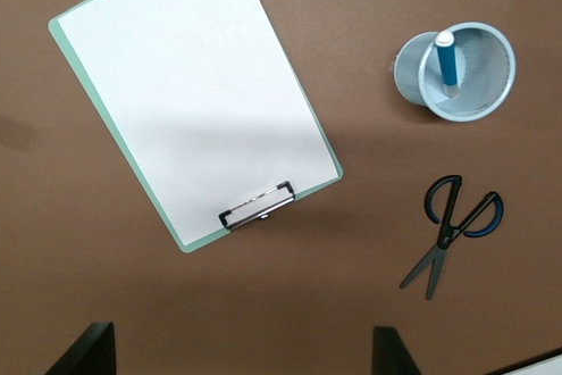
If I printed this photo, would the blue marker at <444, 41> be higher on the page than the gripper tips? Yes.
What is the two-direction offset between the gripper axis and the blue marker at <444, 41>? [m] The gripper should go 0.158 m to the right and 0.151 m up.
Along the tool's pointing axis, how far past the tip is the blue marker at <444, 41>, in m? 0.230 m or so.
